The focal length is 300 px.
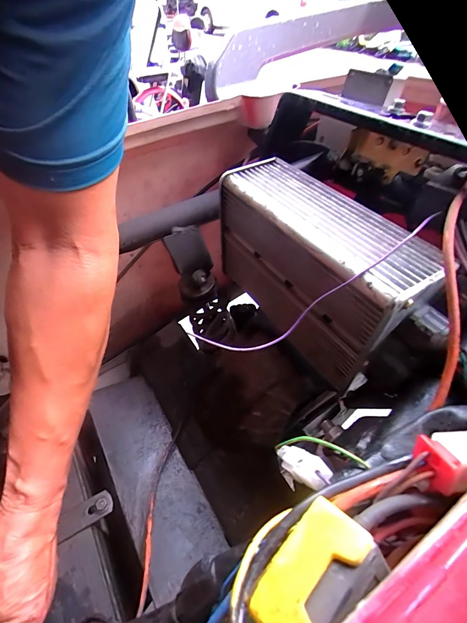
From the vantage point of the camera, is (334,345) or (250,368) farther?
(250,368)

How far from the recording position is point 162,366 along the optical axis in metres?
0.423

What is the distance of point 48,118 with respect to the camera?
153mm

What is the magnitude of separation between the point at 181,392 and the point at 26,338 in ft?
0.675

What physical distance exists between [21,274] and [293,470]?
0.215m

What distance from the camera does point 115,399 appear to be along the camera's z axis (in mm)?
399

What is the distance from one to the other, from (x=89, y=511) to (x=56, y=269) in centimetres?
26.6

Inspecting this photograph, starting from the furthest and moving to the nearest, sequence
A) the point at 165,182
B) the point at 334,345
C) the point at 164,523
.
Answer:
the point at 165,182 > the point at 164,523 > the point at 334,345

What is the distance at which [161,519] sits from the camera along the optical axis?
1.009 feet

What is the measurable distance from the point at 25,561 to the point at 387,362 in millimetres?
301

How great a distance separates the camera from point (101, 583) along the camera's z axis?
0.926ft

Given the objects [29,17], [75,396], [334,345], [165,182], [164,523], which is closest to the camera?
[29,17]

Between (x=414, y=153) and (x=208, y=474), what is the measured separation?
1.142 ft

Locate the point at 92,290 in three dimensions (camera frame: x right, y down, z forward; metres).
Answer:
(-0.101, -0.015, 0.219)

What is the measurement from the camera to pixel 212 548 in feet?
0.960

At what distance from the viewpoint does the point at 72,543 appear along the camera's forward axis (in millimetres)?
299

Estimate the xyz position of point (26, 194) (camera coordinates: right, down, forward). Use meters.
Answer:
(-0.128, -0.072, 0.188)

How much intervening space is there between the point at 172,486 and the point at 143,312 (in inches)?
10.40

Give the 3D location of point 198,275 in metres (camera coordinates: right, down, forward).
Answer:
(-0.039, -0.040, 0.339)

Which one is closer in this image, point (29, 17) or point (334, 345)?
point (29, 17)

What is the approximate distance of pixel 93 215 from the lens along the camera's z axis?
202 millimetres

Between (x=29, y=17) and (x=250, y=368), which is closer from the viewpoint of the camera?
(x=29, y=17)

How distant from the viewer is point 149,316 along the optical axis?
51.5cm
